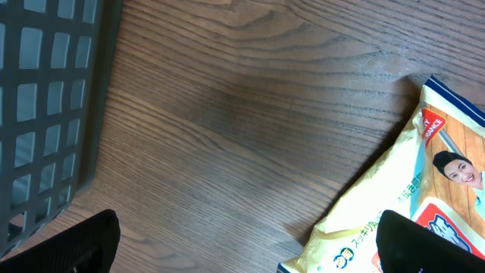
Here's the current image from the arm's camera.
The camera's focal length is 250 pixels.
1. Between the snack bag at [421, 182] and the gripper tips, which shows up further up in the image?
the snack bag at [421, 182]
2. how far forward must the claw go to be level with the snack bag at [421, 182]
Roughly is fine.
0.08 metres
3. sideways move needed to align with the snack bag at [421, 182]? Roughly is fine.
right: 0.14 metres
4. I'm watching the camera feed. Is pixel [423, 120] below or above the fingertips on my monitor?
above
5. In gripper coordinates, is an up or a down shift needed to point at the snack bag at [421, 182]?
down
